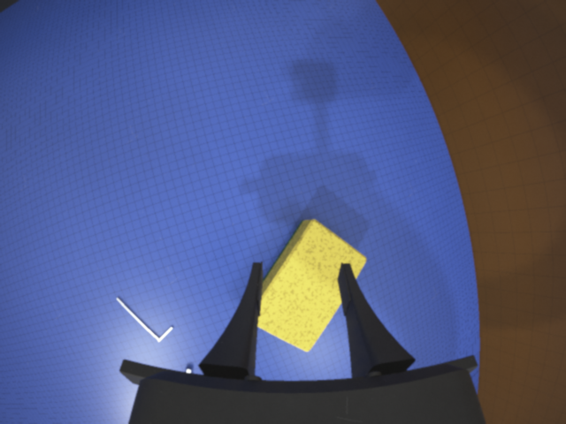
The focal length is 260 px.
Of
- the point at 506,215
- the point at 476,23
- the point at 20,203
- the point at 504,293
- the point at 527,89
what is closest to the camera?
the point at 20,203

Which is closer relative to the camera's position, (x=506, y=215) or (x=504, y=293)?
(x=506, y=215)

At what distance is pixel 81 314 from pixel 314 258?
0.829 feet

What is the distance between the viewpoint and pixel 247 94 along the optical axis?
26.7 cm

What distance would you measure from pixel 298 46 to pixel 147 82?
189mm

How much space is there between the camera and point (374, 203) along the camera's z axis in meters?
0.297

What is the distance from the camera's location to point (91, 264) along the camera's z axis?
0.703 feet

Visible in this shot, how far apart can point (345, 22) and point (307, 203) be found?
0.925 feet

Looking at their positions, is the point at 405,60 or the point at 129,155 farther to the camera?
the point at 405,60

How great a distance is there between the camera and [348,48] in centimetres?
30.7

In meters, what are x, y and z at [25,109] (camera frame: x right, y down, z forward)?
(-0.319, -0.128, 0.194)

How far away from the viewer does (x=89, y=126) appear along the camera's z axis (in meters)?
0.220

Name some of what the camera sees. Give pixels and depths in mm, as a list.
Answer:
- sponge [305,284]: 235 mm
- hex key [150,331]: 223 mm

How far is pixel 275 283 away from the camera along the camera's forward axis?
22.8 centimetres

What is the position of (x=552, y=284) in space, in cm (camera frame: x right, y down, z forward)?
(58.4, 15.8, 33.7)

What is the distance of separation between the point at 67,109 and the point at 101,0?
18.4 centimetres

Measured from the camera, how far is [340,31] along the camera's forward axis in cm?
30.7

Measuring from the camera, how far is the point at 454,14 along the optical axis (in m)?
0.373
